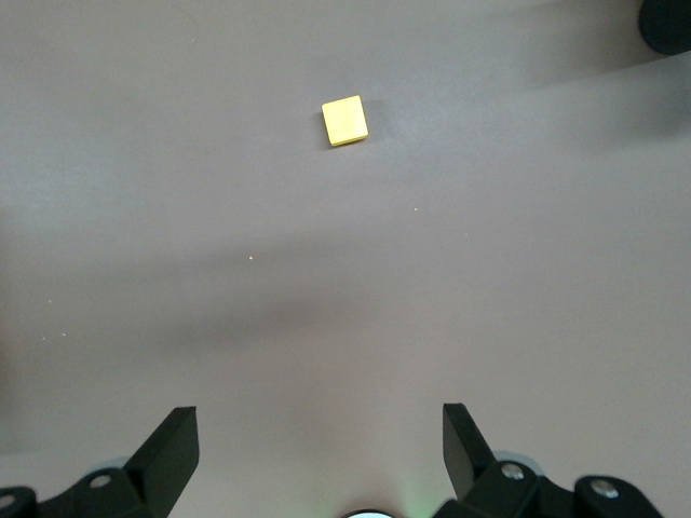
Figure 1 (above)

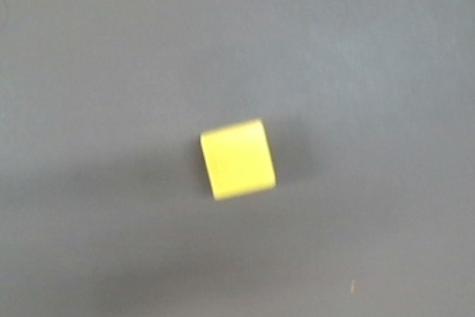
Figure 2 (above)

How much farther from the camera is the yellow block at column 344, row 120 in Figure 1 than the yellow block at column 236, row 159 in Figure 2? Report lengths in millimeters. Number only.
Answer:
121
